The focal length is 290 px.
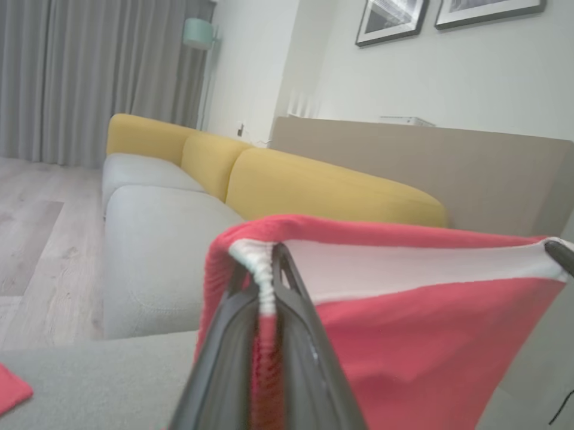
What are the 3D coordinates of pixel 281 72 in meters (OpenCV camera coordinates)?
(-0.034, -0.920, 1.924)

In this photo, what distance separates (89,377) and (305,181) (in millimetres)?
902

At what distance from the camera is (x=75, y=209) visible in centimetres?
185.1

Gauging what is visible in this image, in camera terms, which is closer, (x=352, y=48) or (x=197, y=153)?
(x=352, y=48)

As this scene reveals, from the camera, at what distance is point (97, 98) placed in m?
2.996

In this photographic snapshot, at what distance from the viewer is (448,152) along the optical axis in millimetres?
983

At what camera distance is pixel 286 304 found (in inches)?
2.95

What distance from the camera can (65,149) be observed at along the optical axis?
9.716 ft

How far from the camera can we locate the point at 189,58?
338.1 centimetres

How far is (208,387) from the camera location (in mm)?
55

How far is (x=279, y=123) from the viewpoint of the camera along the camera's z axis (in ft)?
6.257

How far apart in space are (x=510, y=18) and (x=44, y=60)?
3.638 metres

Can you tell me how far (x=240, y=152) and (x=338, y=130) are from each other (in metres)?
0.596

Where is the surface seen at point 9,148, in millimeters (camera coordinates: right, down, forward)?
(-2794, -684, 2689)

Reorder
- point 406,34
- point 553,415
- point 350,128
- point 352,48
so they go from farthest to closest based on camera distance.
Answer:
point 352,48, point 406,34, point 350,128, point 553,415

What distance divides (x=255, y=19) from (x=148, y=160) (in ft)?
4.648

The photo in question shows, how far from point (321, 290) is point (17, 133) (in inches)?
151.19

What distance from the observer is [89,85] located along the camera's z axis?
2.929m

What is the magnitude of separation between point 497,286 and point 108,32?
3.855 m

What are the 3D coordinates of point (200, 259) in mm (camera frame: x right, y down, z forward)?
(-235, 122, 780)

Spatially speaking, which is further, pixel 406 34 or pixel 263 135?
pixel 263 135

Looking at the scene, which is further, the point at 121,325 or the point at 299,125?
the point at 299,125

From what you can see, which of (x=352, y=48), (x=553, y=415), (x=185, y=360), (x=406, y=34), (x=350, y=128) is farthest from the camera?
(x=352, y=48)
